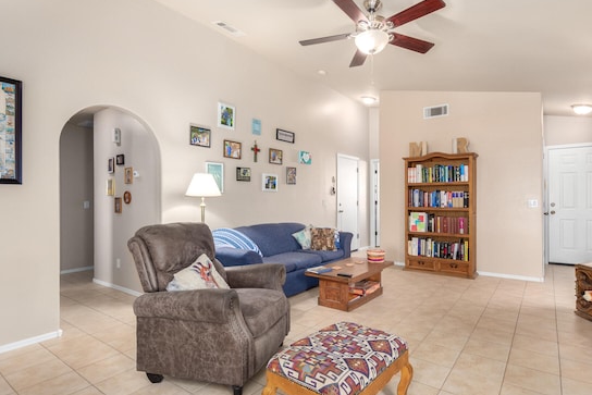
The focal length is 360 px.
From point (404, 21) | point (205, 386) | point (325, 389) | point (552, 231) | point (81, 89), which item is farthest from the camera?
point (552, 231)

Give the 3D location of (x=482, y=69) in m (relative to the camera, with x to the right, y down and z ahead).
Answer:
(2.29, -1.57, 4.27)

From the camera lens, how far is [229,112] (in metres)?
4.67

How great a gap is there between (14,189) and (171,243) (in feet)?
4.68

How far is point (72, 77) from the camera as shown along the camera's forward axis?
3264 mm

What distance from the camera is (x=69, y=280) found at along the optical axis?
526 centimetres

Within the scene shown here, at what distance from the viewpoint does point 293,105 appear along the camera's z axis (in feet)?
18.7

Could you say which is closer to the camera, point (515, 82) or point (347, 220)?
point (515, 82)

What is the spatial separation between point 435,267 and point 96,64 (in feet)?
16.3

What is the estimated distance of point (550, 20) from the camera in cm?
290

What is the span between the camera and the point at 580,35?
9.95ft

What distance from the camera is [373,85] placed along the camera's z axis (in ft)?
19.4

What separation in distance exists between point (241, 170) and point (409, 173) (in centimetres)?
267

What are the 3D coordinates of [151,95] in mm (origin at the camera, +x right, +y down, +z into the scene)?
(-1524, -1087, 3883)

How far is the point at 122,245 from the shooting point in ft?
15.0

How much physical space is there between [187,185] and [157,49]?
4.92 feet

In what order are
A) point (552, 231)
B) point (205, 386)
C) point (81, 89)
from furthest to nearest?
point (552, 231)
point (81, 89)
point (205, 386)

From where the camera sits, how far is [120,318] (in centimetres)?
358

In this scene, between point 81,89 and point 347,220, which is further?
point 347,220

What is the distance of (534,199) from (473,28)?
2.77 m

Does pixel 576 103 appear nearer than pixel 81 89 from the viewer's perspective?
No

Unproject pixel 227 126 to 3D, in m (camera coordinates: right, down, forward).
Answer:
(-0.87, -0.91, 4.67)

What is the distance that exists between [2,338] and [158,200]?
1.74m
